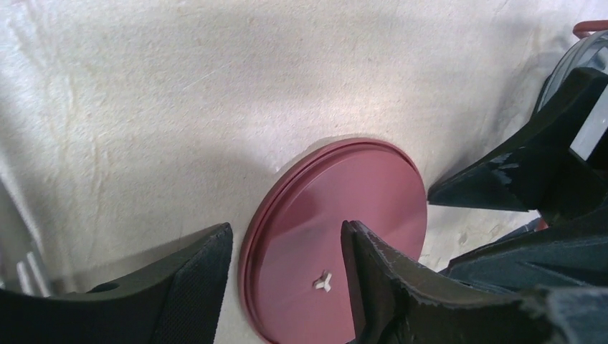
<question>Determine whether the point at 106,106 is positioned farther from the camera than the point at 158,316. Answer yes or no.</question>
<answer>yes</answer>
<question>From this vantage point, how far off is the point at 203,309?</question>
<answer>9.8 cm</answer>
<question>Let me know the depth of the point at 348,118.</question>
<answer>17.4 cm</answer>
